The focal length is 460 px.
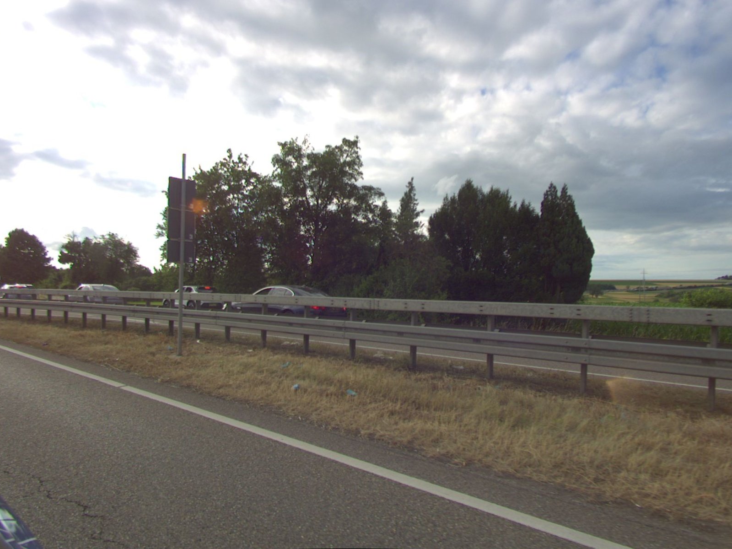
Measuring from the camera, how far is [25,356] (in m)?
8.92

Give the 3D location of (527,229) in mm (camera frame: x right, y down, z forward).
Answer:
(8977, -2406, 25617)

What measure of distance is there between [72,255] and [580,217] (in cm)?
4885

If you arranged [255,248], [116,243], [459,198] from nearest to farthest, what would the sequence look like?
1. [459,198]
2. [255,248]
3. [116,243]

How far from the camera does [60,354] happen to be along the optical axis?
9.21m

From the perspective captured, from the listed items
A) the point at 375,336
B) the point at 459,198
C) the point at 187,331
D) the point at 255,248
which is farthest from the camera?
the point at 255,248

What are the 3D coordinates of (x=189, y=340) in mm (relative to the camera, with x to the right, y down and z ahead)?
(-4433, 1608, 11361)

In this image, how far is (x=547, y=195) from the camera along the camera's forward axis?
2599 cm

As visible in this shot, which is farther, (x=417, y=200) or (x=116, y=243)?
(x=116, y=243)

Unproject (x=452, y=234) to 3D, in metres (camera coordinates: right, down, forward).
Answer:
(5.12, -2.32, 27.11)

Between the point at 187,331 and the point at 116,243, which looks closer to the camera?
the point at 187,331

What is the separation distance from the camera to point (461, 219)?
89.1 ft

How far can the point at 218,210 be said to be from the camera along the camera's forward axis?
30.6 metres

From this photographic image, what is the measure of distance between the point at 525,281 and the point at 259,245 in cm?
1789

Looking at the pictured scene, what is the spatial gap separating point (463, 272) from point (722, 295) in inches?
2959

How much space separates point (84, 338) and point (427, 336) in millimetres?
9690

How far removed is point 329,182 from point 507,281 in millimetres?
11340

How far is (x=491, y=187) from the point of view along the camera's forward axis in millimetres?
27078

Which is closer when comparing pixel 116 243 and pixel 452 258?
pixel 452 258

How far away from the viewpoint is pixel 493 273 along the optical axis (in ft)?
85.8

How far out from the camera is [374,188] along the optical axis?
27664mm

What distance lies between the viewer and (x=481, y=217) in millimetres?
26610

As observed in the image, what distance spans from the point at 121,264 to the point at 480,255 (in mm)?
36589
